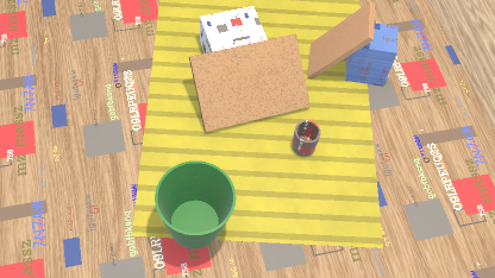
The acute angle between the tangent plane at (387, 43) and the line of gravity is 90°.
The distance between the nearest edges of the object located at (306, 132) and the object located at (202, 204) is 0.121 m.
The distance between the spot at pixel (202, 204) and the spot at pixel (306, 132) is 0.168 m.
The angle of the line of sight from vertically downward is 30°.
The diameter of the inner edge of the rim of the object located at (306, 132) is 0.028 m.
